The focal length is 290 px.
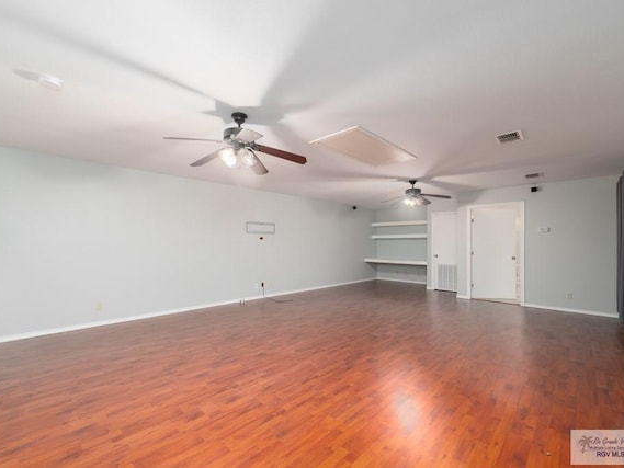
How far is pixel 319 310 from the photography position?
555cm

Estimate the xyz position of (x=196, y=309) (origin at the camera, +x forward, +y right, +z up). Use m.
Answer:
(5.44, -2.20, -1.44)

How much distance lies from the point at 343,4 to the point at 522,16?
3.12 ft

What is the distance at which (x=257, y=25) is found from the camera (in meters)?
1.60

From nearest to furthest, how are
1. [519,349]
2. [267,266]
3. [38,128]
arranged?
[38,128] → [519,349] → [267,266]

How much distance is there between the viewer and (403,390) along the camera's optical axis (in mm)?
2553

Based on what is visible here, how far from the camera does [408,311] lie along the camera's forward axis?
549 cm

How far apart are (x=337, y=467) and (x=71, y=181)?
193 inches

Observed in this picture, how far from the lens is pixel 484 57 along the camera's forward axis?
1903 millimetres

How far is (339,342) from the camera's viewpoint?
3.78m

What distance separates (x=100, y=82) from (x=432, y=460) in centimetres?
345

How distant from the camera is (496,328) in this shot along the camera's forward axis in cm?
451

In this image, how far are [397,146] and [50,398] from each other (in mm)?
4230

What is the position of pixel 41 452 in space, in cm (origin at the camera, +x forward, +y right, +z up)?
(172, -167, -134)

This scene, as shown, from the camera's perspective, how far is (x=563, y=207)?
226 inches

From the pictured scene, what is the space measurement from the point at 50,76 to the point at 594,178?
7775 millimetres

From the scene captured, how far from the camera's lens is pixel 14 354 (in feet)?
10.5

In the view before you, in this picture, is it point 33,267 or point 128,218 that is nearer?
point 33,267

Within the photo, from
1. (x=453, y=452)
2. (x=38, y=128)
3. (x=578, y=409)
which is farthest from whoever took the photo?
(x=38, y=128)

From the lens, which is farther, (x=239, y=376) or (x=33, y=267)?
(x=33, y=267)

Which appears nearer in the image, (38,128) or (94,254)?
(38,128)

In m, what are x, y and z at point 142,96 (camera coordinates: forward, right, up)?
(2.39, -1.44, 1.15)

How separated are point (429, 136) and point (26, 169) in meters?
5.19
